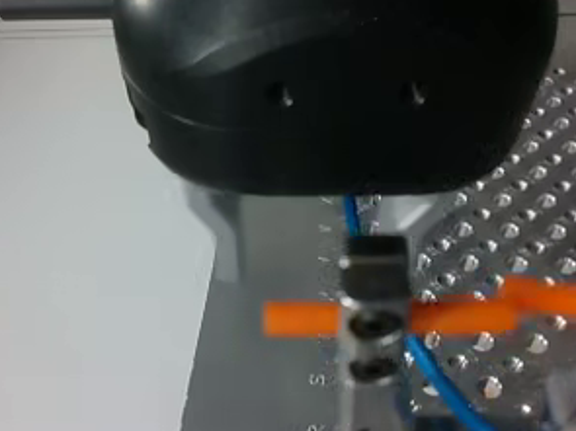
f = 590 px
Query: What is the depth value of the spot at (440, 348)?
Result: 23.2 cm
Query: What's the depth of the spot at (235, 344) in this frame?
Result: 23.7 cm
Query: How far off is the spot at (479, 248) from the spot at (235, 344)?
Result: 11.6 cm
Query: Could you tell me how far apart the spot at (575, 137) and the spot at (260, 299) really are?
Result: 18.9 cm
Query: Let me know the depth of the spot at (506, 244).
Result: 26.7 cm
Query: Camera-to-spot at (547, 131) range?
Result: 32.1 cm
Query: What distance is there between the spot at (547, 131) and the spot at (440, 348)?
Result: 15.2 cm
